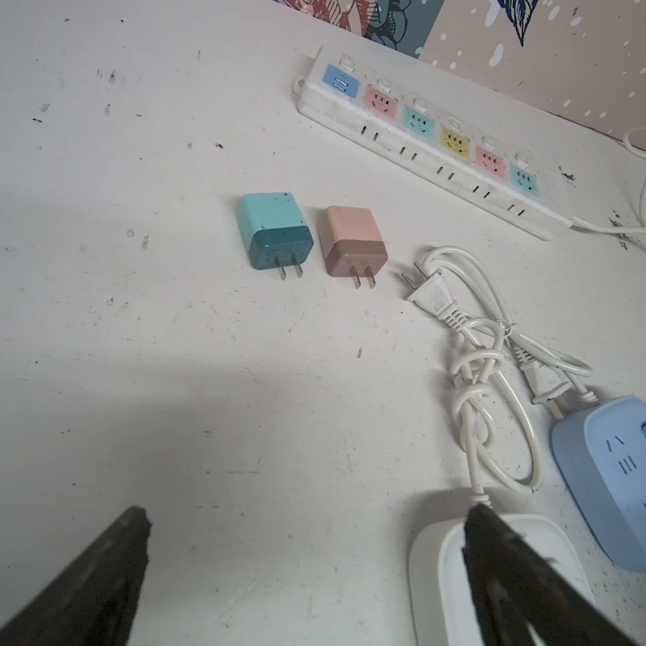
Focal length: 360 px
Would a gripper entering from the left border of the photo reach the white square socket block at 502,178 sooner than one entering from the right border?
no
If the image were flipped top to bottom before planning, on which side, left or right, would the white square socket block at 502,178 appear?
right
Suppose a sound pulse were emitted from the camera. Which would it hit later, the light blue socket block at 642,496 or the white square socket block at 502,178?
the white square socket block
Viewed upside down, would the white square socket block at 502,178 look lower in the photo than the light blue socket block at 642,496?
yes
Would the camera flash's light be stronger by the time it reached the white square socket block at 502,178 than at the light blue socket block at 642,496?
no
